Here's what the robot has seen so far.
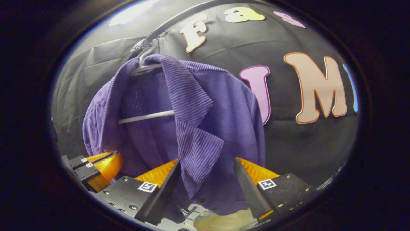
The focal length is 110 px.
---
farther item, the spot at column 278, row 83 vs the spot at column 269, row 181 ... The spot at column 278, row 83.
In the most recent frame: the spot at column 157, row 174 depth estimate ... 9.1 centimetres.
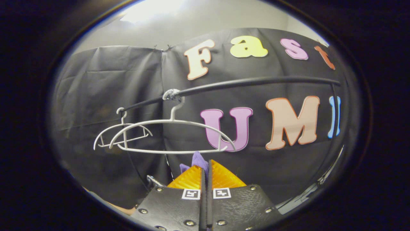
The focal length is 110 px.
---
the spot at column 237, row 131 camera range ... 53.6 centimetres.
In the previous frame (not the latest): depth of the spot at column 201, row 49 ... 44.8 centimetres.
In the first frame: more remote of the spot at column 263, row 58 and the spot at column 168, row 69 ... The spot at column 263, row 58.
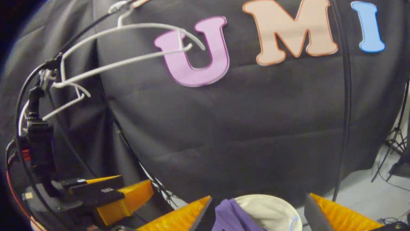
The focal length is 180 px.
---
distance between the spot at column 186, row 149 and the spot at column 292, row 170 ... 56.7 centimetres.
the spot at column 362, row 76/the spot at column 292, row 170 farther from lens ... The spot at column 292, row 170.
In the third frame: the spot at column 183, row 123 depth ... 74.7 centimetres.
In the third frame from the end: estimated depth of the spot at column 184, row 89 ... 11.6 centimetres.
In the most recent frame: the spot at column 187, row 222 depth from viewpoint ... 10.3 centimetres.
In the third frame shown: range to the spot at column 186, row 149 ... 80.9 centimetres.
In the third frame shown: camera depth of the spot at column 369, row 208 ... 65.3 centimetres.
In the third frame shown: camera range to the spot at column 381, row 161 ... 89.1 centimetres.
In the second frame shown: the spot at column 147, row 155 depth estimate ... 65.0 centimetres.
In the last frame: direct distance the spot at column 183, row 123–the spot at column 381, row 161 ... 168.5 centimetres.
